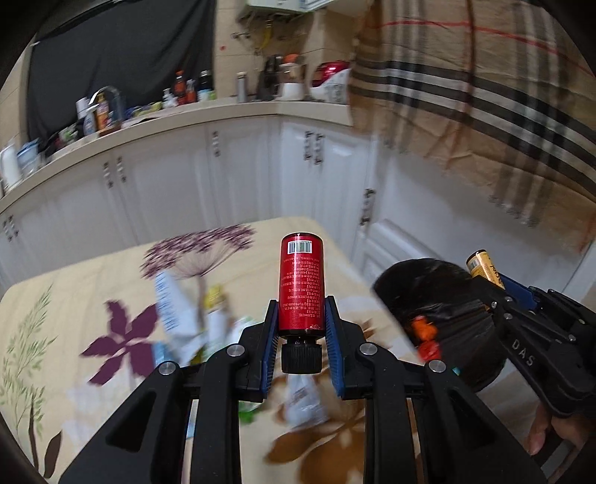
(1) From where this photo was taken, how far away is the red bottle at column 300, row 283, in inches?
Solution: Close to 4 inches.
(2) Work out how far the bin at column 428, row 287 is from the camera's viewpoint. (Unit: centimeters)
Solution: The camera is 41 centimeters from the bin at column 428, row 287.
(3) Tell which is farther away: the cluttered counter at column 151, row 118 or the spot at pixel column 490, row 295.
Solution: The cluttered counter at column 151, row 118 is the farther one.
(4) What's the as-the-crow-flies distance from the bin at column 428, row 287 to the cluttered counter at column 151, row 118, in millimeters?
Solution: I'd say 1127 millimeters.
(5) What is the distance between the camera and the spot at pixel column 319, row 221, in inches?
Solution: Around 37 inches.
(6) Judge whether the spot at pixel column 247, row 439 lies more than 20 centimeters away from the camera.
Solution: no
